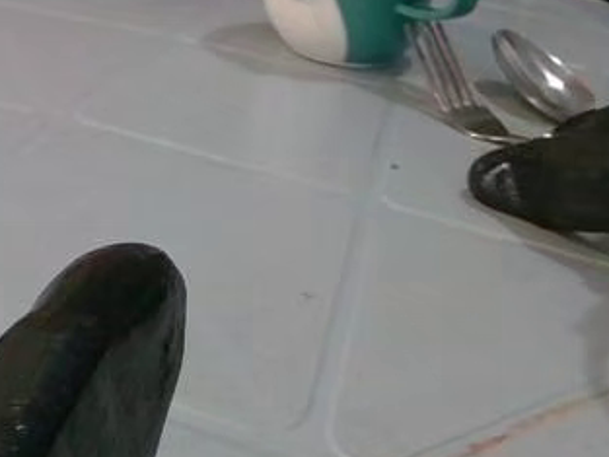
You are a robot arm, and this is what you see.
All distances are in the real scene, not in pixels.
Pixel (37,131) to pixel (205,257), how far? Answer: 0.094 metres or so.
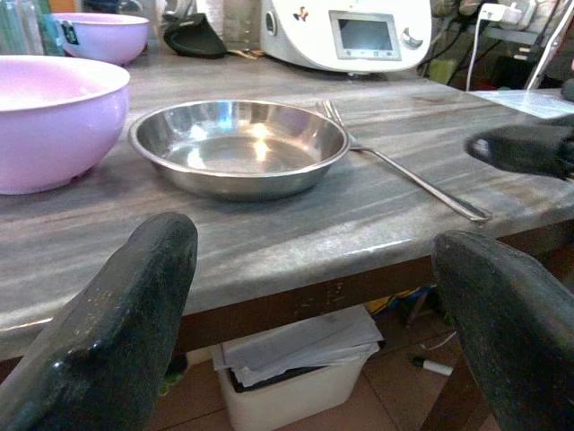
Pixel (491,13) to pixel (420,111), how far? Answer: 0.427 metres or so.
